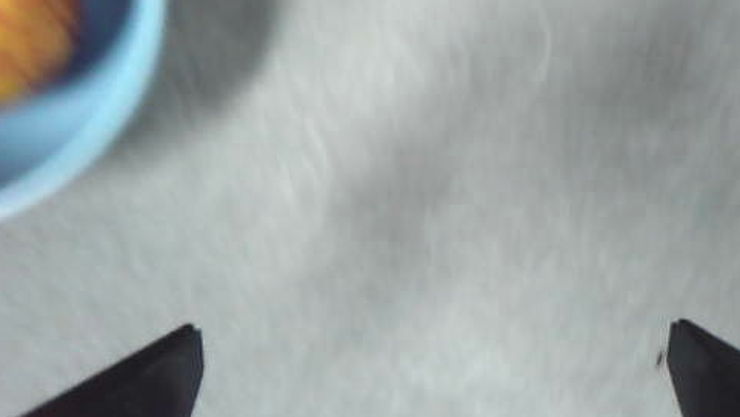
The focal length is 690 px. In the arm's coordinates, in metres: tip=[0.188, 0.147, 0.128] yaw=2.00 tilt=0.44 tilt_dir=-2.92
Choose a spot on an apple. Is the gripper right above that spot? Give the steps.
Apple: pixel (5, 26)
Going straight down, the gripper lands at: (405, 284)
Offset right in the image ≈ -0.100 m
Offset up in the image ≈ 0.065 m
Image right, in the arm's axes = (cos(yaw), sin(yaw)) = (cos(2.00), sin(2.00)) = (-0.416, 0.909)
Image up, in the arm's axes = (-sin(yaw), cos(yaw)) = (-0.909, -0.416)
Move = offset right × image right + offset up × image up = -0.100 × (-0.416, 0.909) + 0.065 × (-0.909, -0.416) = (-0.017, -0.118) m
Goal = tip + move = (0.188, 0.147) + (-0.017, -0.118) = (0.171, 0.029) m
Length of the move = √((-0.017)² + (-0.118)²) = 0.119 m
Lined up (within 0.02 m)? 0.119 ≥ 0.02, so no
